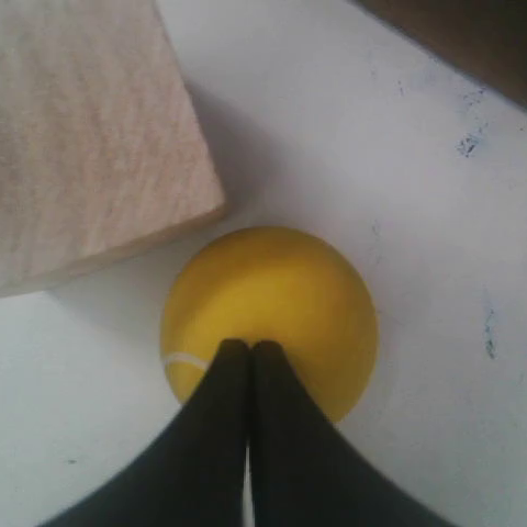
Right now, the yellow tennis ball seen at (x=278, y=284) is 2.4 centimeters from the gripper tips.
